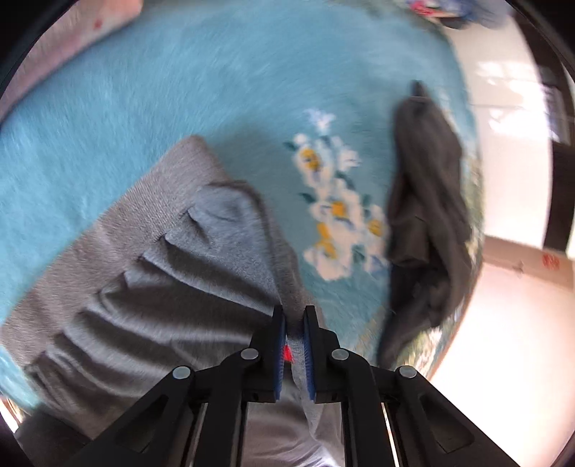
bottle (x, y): not found
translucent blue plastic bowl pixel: not visible
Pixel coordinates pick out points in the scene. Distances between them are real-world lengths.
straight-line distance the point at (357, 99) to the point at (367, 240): 18.8 centimetres
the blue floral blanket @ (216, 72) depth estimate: 13.2 centimetres
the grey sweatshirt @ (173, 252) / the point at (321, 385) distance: 12.5 centimetres
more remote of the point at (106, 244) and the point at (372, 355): the point at (372, 355)
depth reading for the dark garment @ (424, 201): 26.6 centimetres
